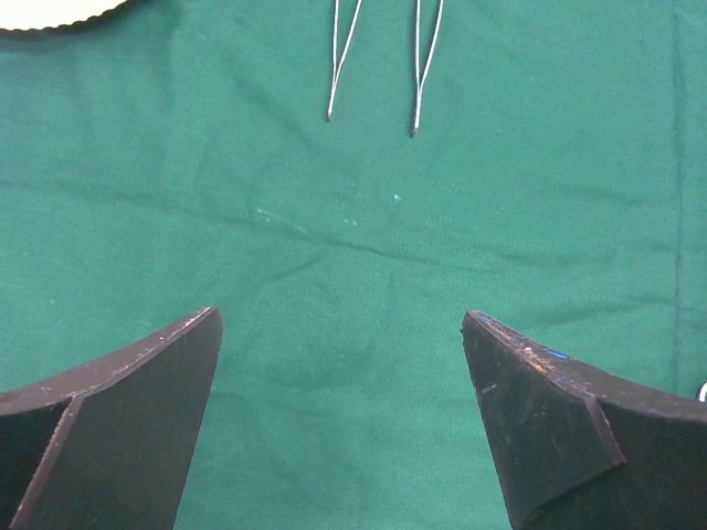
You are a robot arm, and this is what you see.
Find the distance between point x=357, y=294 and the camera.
Looks like 24.3 cm.
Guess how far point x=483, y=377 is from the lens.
Roughly 12.9 cm from the viewpoint.
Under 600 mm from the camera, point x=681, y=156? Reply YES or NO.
YES
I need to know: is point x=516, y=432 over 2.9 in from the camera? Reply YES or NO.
YES
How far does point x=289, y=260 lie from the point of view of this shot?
Estimated at 24.3 cm.
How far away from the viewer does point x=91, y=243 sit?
About 23.4 cm from the camera.
